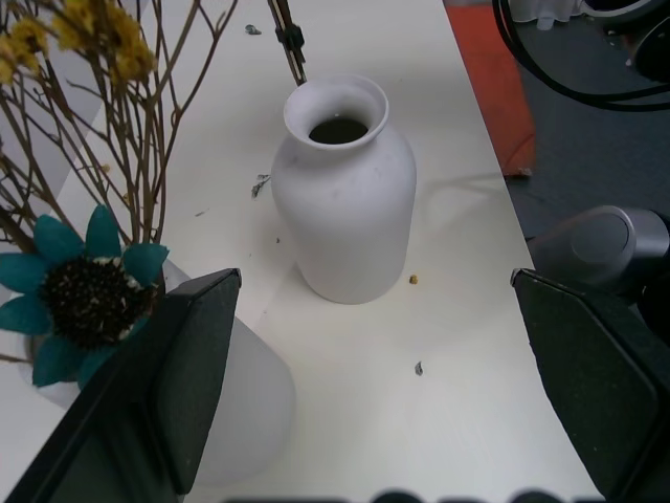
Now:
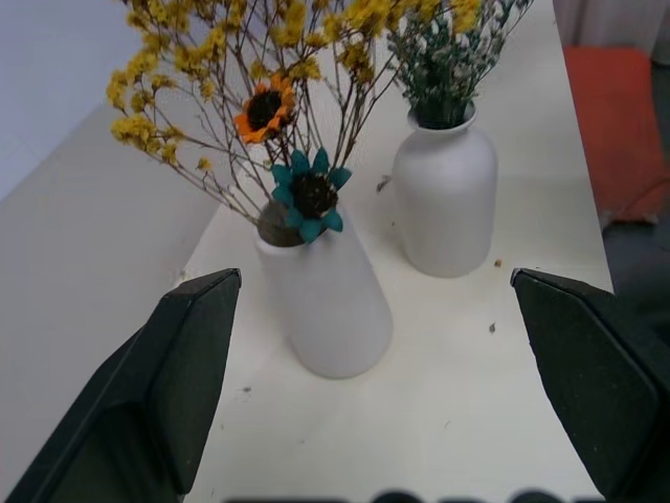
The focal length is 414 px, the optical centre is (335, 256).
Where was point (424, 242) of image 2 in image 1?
[321, 272]
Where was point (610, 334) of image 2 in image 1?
on the gripper
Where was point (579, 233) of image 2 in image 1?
[499, 227]
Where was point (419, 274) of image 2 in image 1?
[320, 306]
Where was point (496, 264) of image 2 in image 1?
[412, 281]
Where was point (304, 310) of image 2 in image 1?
hidden
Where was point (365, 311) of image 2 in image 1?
[251, 407]
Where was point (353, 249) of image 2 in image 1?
hidden
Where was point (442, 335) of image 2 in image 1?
[360, 392]
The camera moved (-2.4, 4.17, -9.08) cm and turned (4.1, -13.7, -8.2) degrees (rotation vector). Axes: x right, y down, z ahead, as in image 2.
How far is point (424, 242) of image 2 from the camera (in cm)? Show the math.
Same point in image 1: (321, 272)
Lens distortion: small
Corrected for the turn = (321, 272) rotated by (-4.1, 13.7, 8.2) degrees = (417, 307)
Shift in y = 307 - 242 = 65 px
Pixels from centre = 307 - 256 = 51 px
Depth = (focal length * move down - pixels from centre * move ahead) / shift = (414 * 4.17 - 51 * (-9.08)) / 65 = (1726.38 - (-463.08)) / 65 = 2189.46 / 65 = 33.7 cm
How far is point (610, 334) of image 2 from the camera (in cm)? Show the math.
Same point in image 1: it moves with the camera, so can't triangulate
Depth by eye ≈ 6.7 cm
